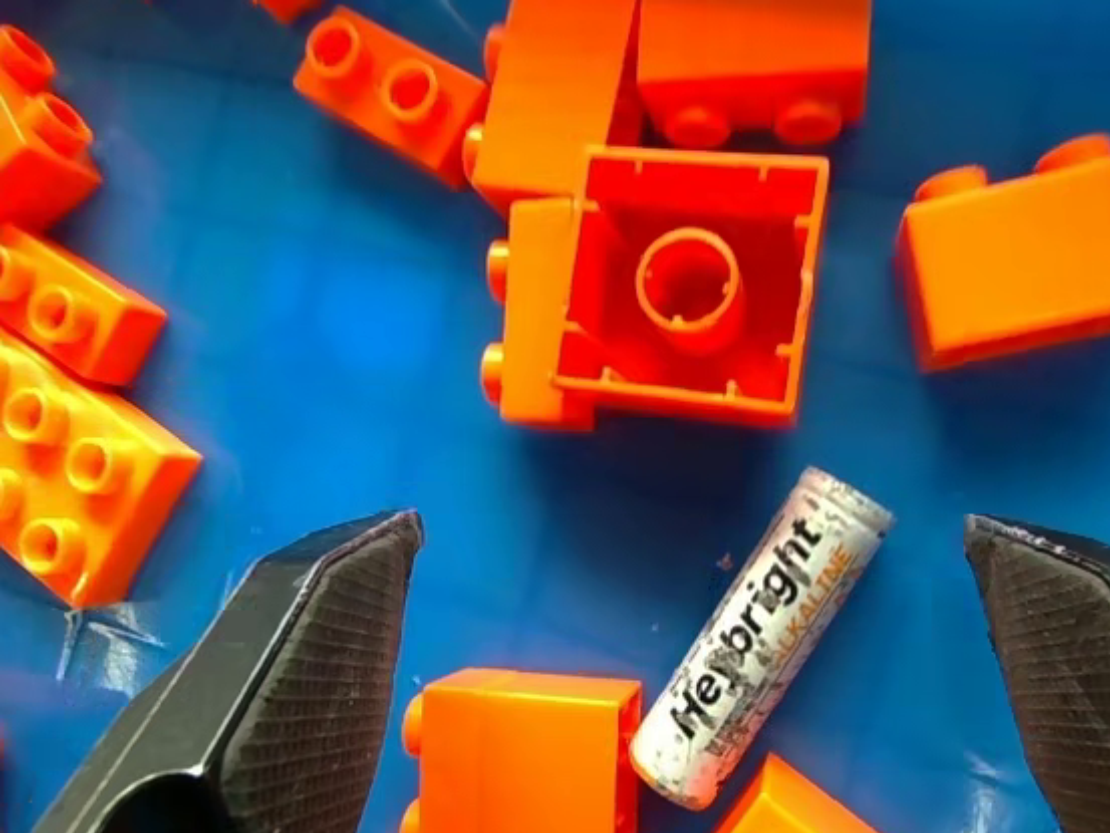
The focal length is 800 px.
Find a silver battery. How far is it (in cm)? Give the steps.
Position in the image: (827, 530)
Edge pixels: (658, 791), (854, 490)
Apparent size = √((854 − 658)² + (791 − 490)²) = 359 px
Actual size ≈ 4.9 cm
Distance = focal length × actual size / apparent size = 800 × 4.9 / 359 = 10.9 cm
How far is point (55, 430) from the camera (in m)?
0.13
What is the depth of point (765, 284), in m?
0.11
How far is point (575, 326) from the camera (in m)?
0.10
